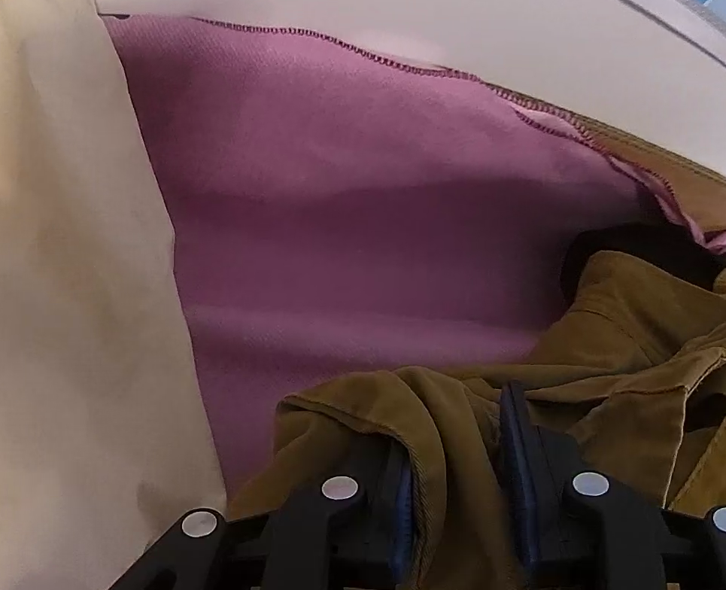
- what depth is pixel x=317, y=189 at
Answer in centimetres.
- 22.8 centimetres
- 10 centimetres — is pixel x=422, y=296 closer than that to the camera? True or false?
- False
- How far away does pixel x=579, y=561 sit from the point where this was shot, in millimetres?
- 59 millimetres
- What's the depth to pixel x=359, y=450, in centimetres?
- 9.5 centimetres
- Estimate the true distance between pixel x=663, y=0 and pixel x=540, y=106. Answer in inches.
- 3.3 inches
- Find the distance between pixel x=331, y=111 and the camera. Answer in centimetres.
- 19.6 centimetres
